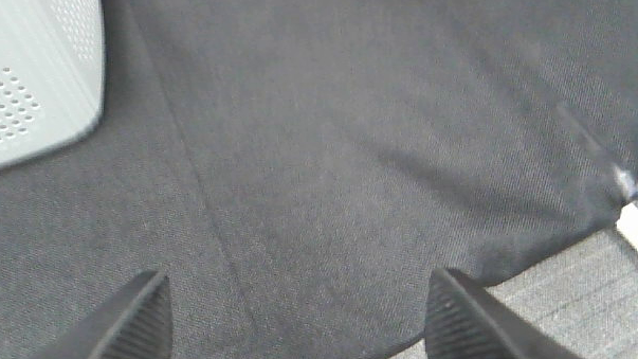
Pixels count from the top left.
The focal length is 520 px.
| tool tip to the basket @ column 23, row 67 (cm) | 30.0 |
